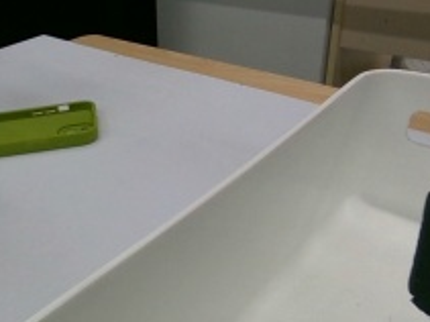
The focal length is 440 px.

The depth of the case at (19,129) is 42.4 centimeters.
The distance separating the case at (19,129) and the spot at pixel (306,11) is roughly 127.1 centimeters.
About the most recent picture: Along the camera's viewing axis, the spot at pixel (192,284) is 18.3 centimeters out.
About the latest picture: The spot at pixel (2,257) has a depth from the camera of 27.1 centimeters.
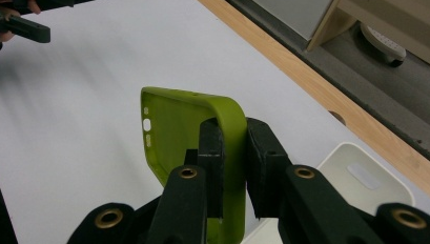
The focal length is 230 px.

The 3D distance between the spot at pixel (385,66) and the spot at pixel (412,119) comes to 45.1 centimeters.
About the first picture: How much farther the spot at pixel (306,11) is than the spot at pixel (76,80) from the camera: 96.2 centimeters.
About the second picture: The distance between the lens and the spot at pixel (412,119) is 136.3 centimeters.
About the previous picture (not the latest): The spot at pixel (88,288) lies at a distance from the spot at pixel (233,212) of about 7.8 centimeters.
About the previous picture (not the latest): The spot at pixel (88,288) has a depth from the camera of 13.2 centimeters.
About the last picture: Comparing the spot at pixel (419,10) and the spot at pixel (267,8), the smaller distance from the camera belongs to the spot at pixel (419,10).
